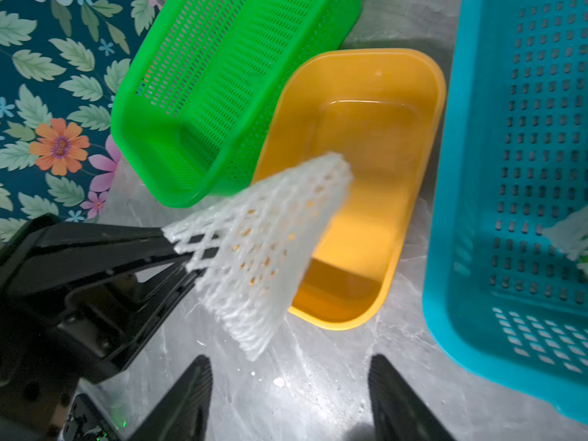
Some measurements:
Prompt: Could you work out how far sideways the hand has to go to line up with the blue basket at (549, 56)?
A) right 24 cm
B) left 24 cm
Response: A) right 24 cm

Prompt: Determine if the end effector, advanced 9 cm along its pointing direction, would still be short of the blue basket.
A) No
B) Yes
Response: B) Yes

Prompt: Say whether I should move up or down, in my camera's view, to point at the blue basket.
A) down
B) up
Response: B) up

